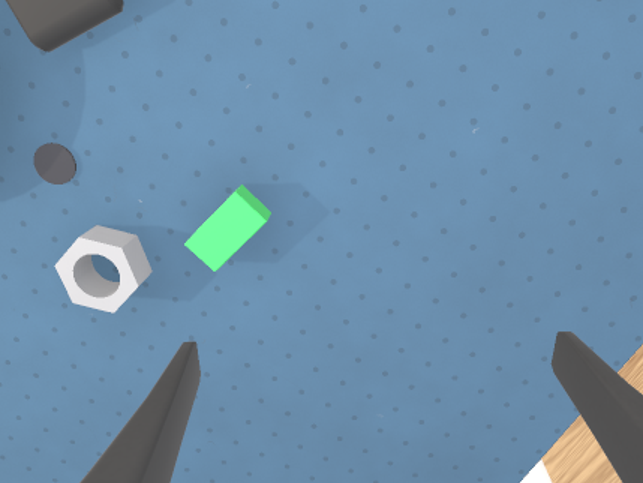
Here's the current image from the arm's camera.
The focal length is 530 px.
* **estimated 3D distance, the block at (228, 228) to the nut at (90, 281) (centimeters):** 8.7
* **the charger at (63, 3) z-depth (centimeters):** 23.7
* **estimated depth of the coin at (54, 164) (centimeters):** 27.7
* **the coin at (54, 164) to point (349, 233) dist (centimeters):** 15.8
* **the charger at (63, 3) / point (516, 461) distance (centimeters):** 34.8
